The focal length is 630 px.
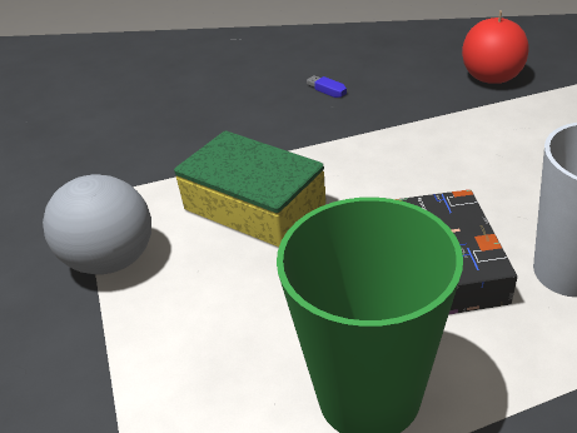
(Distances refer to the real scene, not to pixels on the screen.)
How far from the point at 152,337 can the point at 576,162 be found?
0.294 meters

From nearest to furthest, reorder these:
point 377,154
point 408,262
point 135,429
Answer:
point 408,262
point 135,429
point 377,154

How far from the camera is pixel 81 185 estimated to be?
420 mm

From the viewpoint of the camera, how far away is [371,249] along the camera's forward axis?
33.0 centimetres

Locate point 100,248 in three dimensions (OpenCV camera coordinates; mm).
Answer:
(-116, 21, 414)

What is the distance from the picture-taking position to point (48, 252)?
47.7 centimetres

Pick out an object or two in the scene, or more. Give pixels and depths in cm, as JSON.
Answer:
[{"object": "plug", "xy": [327, 86], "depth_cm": 61.8}, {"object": "cup", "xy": [369, 282], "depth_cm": 34.3}, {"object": "sponge", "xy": [250, 185], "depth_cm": 45.3}, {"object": "ball", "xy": [97, 224], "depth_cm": 41.0}]

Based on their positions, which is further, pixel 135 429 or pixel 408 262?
pixel 135 429

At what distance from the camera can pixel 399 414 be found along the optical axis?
31.6cm

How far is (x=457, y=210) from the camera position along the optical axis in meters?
0.430

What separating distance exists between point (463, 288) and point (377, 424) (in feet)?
0.356

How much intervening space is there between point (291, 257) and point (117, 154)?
31.4cm

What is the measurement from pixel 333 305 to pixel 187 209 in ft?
0.624

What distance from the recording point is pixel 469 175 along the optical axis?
0.506m

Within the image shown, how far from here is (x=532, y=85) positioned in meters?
0.611

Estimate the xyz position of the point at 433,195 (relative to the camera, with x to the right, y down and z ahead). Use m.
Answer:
(0.105, -0.015, 0.445)

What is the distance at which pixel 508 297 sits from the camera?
1.279ft

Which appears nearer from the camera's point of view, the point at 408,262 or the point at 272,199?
the point at 408,262
